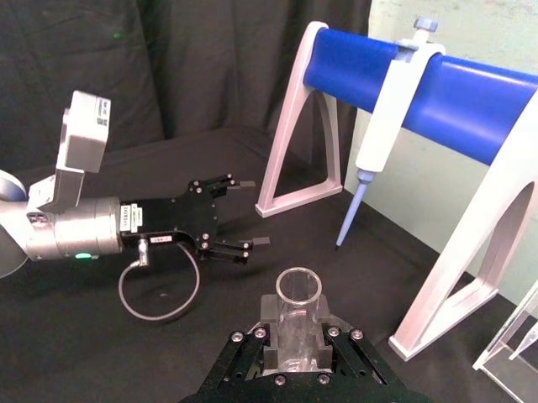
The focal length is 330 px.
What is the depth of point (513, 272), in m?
0.680
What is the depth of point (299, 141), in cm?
90.7
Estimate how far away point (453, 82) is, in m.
0.279
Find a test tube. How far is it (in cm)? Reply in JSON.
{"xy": [292, 335], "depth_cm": 14.3}
